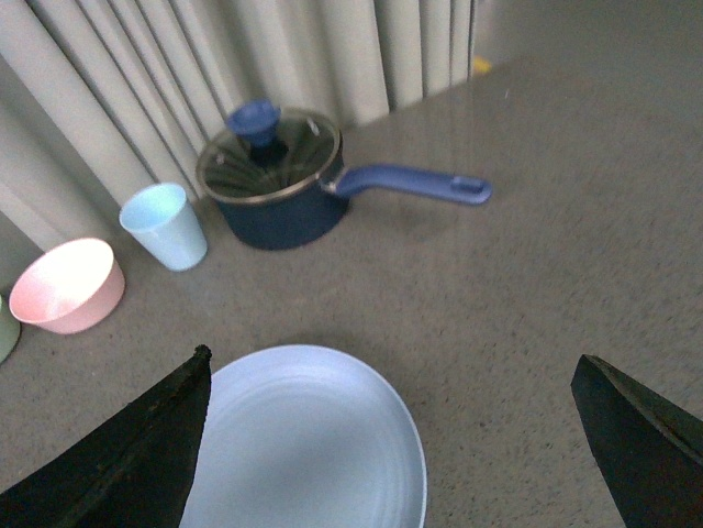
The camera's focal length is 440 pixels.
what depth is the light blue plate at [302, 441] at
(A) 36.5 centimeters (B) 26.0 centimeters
(A)
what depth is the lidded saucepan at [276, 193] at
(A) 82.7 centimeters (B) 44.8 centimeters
(B)
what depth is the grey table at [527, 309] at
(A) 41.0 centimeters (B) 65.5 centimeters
(A)
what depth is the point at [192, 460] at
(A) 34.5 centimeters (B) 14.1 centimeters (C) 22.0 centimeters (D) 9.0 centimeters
(D)
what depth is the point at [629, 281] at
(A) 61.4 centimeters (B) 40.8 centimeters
(B)
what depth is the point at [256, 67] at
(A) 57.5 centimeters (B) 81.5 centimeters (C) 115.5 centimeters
(A)
